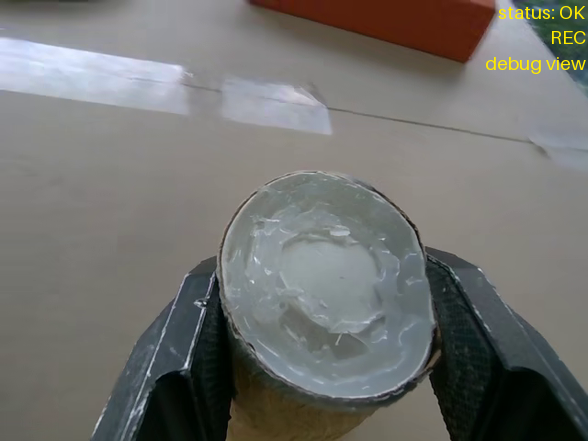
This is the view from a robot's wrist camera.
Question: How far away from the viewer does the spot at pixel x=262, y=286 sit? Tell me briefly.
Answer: 7.5 centimetres from the camera.

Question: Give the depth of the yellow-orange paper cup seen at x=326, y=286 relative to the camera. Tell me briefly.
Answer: Depth: 7.8 centimetres.

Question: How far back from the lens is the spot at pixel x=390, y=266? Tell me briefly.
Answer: Maybe 8.3 centimetres.

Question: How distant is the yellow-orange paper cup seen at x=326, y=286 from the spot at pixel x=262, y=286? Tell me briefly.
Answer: Around 1.4 centimetres, point to point.

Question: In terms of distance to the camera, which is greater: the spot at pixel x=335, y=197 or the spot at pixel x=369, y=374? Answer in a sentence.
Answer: The spot at pixel x=335, y=197 is further.

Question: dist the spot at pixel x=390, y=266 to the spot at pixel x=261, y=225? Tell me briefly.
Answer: ~3.1 centimetres

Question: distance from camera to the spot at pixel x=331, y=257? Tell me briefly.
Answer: About 8.3 centimetres from the camera.

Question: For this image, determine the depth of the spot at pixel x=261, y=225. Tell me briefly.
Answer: About 8.4 centimetres from the camera.

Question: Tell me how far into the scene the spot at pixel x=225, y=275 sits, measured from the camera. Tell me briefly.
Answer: About 7.4 centimetres from the camera.

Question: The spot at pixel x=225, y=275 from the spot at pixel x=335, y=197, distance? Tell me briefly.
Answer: About 3.5 centimetres, straight-line.

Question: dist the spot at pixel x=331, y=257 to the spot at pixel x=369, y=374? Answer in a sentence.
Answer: I'd say 2.6 centimetres.

